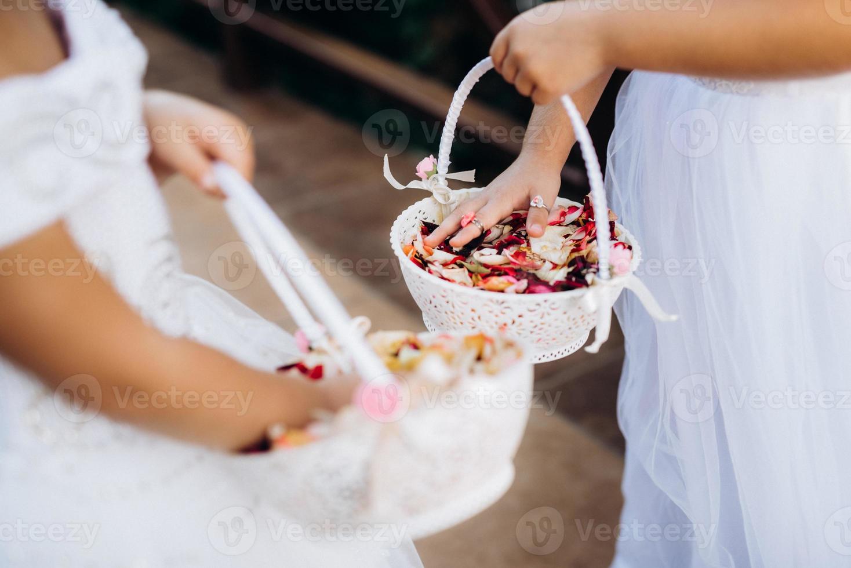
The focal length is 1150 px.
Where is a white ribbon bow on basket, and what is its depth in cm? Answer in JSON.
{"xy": [435, 186], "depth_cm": 100.1}
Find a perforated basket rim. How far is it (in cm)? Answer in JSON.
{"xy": [475, 289], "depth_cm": 87.3}
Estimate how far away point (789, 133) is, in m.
0.93
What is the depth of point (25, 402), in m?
0.80
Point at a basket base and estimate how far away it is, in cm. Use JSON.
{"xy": [537, 353], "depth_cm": 91.2}
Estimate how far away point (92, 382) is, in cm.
71.2
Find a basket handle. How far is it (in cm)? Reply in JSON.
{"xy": [579, 138], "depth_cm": 82.8}
